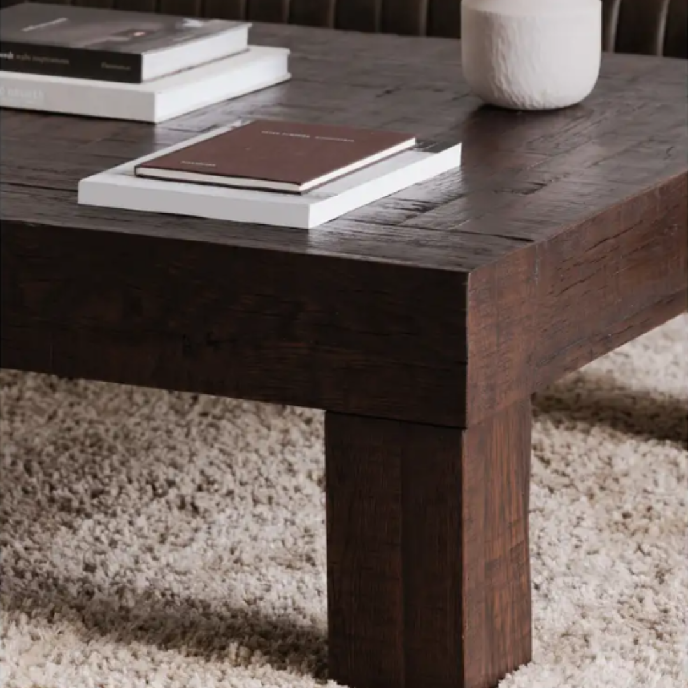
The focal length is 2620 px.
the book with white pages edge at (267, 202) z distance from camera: 7.3 feet
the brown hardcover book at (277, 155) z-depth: 7.6 feet
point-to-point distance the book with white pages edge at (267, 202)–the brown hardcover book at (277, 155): 0.4 feet
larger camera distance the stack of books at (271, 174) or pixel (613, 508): pixel (613, 508)
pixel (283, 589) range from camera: 8.1 feet
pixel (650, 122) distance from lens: 8.6 feet
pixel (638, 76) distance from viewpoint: 9.5 feet
